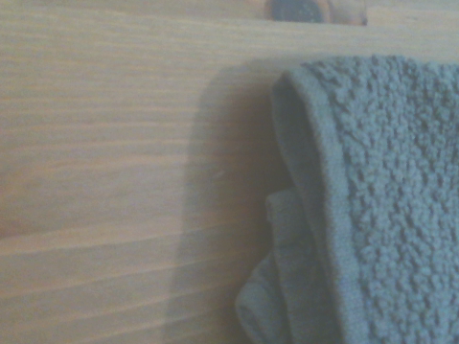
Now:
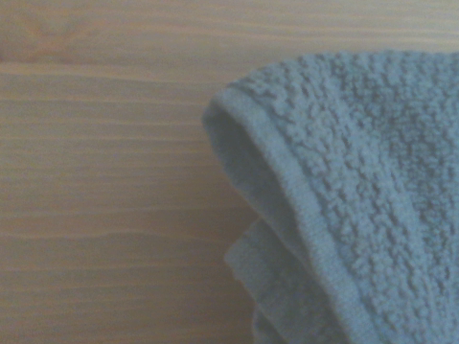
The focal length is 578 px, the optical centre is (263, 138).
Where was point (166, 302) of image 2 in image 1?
out of view
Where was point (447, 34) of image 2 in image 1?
hidden
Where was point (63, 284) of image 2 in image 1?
out of view
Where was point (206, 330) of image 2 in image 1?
out of view
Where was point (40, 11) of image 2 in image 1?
out of view
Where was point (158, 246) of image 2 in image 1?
out of view
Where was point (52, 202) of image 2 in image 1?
out of view
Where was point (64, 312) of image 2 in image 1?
out of view
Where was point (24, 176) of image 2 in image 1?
out of view
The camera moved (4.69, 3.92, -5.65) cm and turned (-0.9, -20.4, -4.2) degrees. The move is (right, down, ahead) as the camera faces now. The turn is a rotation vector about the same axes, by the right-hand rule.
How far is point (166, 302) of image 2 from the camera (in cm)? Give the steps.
Match in image 1: out of view, so can't triangulate
Estimated depth ~ 18.2 cm
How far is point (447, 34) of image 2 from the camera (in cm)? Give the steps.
Match in image 1: hidden, so can't triangulate
Estimated depth ~ 21.2 cm
